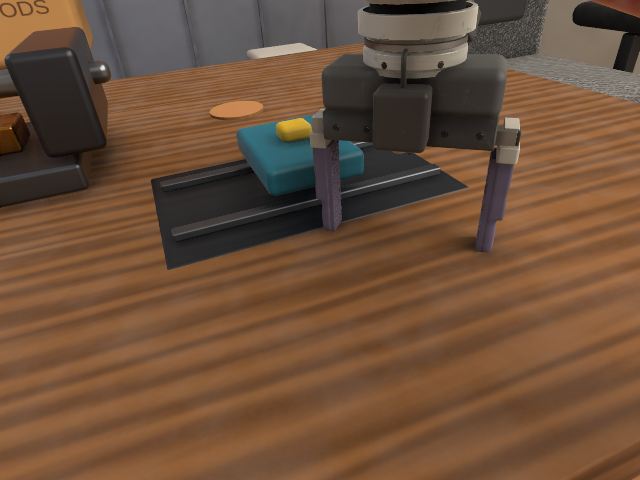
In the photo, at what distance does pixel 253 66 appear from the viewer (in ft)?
2.969

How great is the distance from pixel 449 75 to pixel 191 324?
21.9 cm

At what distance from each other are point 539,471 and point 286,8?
3152 millimetres

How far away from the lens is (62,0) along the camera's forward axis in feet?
4.341

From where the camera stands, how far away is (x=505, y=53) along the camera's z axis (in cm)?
160.1

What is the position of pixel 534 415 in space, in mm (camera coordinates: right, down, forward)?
(105, 86, 212)

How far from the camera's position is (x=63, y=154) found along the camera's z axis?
0.440m

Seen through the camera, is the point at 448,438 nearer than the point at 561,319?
Yes

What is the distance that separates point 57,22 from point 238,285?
1.465 meters

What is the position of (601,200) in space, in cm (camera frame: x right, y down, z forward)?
(24.3, -3.4, 37.4)

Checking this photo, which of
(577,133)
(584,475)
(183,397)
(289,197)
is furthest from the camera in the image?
(577,133)

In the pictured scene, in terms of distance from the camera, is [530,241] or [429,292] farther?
[530,241]

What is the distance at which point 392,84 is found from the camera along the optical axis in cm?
26.0

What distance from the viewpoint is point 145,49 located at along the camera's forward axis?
267.7 cm

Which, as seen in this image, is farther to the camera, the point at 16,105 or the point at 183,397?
the point at 16,105

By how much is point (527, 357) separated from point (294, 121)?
278 mm

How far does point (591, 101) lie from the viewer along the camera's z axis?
58.9 centimetres

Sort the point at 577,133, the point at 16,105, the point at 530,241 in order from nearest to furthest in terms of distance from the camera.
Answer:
the point at 530,241, the point at 577,133, the point at 16,105

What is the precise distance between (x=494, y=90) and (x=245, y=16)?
2947 mm

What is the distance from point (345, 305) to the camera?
0.285 m

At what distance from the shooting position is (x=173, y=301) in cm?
29.9

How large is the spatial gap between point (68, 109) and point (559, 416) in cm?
46.8

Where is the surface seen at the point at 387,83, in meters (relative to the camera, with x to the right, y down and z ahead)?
(0.041, -0.095, 0.264)
